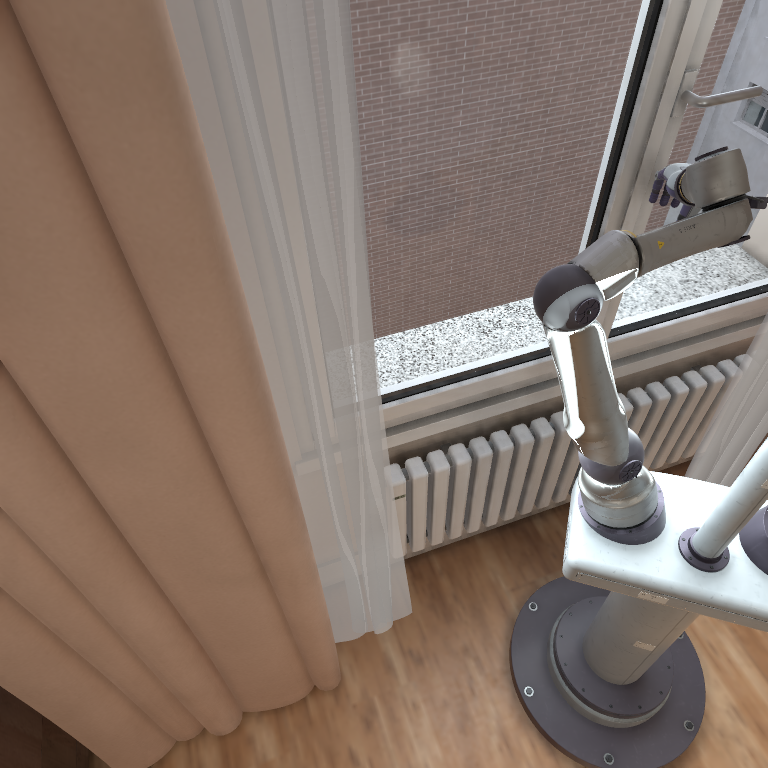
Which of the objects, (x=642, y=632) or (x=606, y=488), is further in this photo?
(x=642, y=632)

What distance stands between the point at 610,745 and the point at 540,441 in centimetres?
83.2

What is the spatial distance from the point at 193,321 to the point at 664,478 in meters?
1.00

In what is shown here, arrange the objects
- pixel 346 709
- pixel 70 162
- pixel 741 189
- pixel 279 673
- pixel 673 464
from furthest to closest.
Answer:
pixel 673 464, pixel 346 709, pixel 279 673, pixel 741 189, pixel 70 162

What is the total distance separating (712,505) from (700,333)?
65.5cm

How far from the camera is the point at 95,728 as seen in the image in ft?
4.57

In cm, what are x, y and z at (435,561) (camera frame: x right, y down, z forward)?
(17.2, 59.3, 200.0)

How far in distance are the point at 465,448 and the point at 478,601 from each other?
0.64m

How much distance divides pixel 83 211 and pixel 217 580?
0.80m

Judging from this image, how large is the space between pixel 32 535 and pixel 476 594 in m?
1.38

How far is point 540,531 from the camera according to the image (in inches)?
81.08

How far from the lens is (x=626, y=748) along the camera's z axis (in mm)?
1585

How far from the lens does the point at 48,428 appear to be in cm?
83.3

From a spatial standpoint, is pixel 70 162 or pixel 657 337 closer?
pixel 70 162

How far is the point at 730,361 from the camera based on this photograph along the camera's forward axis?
1.71 meters

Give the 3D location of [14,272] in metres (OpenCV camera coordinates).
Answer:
(-0.392, -0.118, 0.634)

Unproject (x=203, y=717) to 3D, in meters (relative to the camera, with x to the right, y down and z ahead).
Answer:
(-0.473, 0.874, 1.567)

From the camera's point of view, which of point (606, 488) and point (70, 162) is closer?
point (70, 162)

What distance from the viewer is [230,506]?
1.06 meters

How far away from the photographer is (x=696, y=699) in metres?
1.66

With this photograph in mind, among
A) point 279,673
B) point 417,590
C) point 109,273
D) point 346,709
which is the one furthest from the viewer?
point 417,590

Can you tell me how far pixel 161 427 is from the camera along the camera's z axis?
2.814 feet

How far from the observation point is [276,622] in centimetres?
137.8
